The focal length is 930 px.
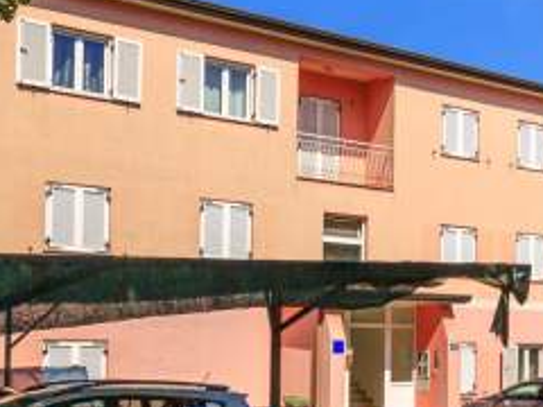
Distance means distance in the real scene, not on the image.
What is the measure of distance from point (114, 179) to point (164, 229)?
1353 millimetres

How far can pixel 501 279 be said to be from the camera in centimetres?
981

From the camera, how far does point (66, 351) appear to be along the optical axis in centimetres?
1644

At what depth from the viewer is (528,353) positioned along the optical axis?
23314mm

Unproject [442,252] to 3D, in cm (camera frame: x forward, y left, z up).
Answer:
(2166, -399, -113)

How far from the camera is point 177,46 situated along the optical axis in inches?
705

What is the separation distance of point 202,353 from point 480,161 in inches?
346

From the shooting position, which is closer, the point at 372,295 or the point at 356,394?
the point at 372,295

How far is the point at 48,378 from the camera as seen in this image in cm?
1546

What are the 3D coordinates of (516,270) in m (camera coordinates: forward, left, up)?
(9.80, -2.60, -0.71)

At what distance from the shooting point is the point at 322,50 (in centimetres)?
1999

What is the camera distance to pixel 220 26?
1845 centimetres

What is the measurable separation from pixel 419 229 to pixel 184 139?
634 cm

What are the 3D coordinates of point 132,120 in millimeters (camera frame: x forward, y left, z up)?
(17348, 2581, 1541)

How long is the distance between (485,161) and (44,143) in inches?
438

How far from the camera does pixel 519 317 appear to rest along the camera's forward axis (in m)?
23.0

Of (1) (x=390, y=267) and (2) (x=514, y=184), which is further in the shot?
(2) (x=514, y=184)

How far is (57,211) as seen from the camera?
16.5m

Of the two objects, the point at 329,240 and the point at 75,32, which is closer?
the point at 75,32

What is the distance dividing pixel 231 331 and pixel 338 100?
6468 millimetres

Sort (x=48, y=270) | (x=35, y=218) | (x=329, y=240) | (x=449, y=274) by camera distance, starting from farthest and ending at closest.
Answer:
1. (x=329, y=240)
2. (x=35, y=218)
3. (x=449, y=274)
4. (x=48, y=270)

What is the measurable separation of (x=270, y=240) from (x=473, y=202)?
604 cm

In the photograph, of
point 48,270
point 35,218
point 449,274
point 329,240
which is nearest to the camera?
point 48,270
